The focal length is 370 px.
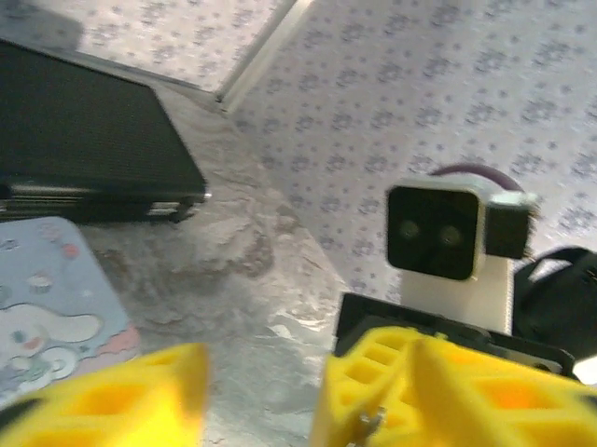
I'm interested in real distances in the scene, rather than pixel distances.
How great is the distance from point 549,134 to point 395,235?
0.570m

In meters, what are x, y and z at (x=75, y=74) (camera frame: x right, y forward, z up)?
(-0.265, 0.421, 0.175)

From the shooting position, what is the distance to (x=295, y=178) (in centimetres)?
82.7

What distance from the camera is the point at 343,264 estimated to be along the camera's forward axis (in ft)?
2.590

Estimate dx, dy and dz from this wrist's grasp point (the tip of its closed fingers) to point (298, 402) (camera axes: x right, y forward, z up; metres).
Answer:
(-0.007, 0.340, -0.178)

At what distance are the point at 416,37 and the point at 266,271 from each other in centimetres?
50.7

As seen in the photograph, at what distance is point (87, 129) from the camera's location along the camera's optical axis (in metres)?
0.378

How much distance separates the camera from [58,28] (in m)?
0.532

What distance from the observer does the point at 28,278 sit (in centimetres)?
24.2

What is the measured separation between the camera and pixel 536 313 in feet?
0.674

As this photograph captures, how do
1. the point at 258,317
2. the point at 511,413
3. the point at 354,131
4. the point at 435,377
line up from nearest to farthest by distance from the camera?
1. the point at 511,413
2. the point at 435,377
3. the point at 258,317
4. the point at 354,131

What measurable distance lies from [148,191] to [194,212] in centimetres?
8.7

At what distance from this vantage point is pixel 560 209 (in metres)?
0.593

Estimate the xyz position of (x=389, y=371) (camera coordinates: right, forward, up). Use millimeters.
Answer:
(29, 122, -49)

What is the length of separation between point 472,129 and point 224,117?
487mm

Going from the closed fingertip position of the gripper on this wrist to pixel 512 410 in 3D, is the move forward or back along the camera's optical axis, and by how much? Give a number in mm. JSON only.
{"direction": "back", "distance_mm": 33}

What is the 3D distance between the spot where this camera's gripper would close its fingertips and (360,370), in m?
0.041

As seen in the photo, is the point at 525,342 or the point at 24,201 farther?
the point at 24,201

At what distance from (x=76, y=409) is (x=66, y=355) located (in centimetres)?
20.5

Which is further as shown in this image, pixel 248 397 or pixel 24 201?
pixel 248 397

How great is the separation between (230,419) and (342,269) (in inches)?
18.46

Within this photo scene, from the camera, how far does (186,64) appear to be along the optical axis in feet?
2.423

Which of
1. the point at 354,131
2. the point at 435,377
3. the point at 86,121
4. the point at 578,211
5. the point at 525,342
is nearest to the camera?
the point at 435,377

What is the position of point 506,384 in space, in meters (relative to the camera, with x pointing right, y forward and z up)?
(0.039, 0.070, -0.031)

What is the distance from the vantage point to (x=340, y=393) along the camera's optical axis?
0.112 m

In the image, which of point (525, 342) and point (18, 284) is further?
point (18, 284)

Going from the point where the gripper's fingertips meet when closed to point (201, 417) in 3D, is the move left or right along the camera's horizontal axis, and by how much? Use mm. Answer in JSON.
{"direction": "left", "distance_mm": 27}
